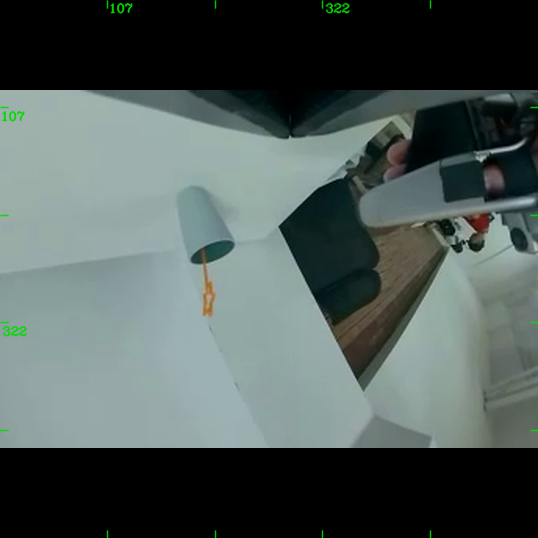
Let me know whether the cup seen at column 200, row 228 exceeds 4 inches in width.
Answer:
No.
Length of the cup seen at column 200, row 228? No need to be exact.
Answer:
5 inches.
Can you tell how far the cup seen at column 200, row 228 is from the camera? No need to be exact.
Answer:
14 inches.
